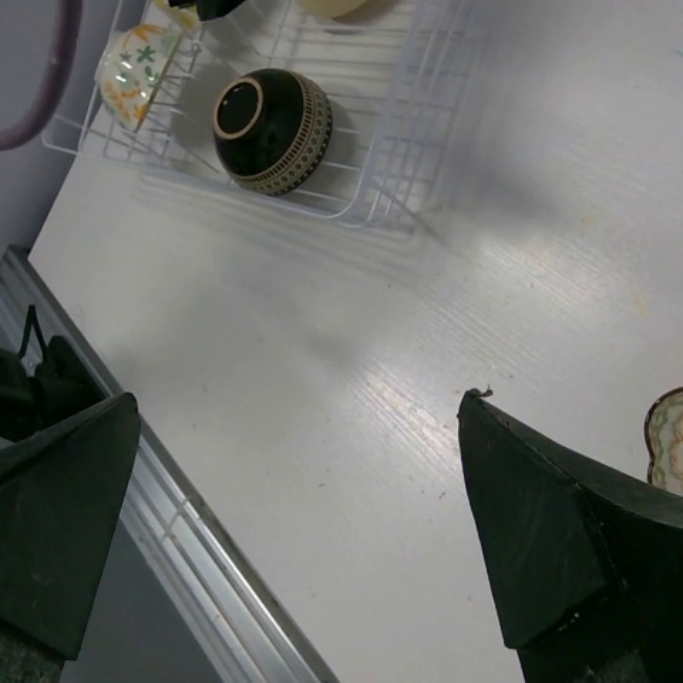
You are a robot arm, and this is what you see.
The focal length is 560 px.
The gripper should back off from the rack at 392,67; which way should it move sideways?
left

Will the fingertips stop short of the rack at 392,67 if the gripper is pushed forward 60 cm?
no

